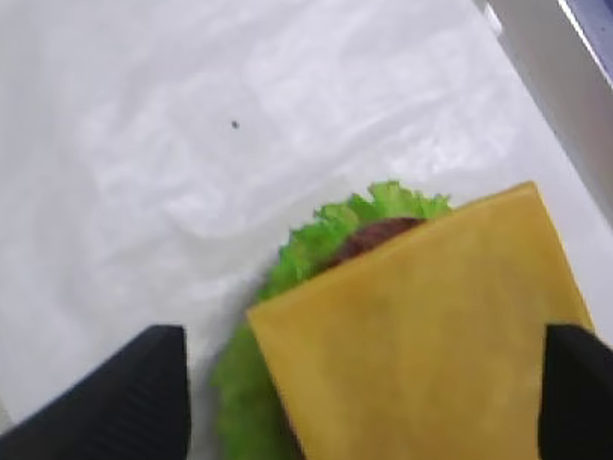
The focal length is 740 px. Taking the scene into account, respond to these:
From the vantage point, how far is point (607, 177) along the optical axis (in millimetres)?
269

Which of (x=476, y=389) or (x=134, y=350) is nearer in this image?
(x=134, y=350)

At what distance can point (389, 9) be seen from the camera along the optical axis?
0.259 m

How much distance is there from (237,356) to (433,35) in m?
0.137

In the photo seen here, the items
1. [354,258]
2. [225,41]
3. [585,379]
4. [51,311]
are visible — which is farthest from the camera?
[225,41]

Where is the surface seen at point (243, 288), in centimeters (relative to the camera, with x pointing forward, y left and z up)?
(22.6, 1.9, -1.8)

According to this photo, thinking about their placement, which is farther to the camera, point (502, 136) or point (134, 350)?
point (502, 136)

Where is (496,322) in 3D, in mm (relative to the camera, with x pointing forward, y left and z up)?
(197, -51, -25)

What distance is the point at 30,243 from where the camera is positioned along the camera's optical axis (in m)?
0.213

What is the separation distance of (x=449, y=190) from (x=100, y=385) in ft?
0.577

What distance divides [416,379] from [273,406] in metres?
0.039

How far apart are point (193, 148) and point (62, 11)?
0.056 metres

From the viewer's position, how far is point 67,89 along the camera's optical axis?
0.732 feet

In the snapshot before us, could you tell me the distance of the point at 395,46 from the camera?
0.843 ft

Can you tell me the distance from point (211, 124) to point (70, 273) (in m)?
0.061

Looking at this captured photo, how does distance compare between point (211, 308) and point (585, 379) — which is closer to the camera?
point (585, 379)

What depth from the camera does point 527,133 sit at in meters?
0.266

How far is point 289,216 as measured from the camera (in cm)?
23.5

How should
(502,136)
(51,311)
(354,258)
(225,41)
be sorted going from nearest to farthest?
(354,258)
(51,311)
(225,41)
(502,136)

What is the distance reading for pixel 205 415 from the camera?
217mm

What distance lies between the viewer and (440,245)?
0.195m

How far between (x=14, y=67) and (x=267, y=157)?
0.077 metres

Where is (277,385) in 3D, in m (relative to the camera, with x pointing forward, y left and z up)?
(0.179, 0.007, -0.037)
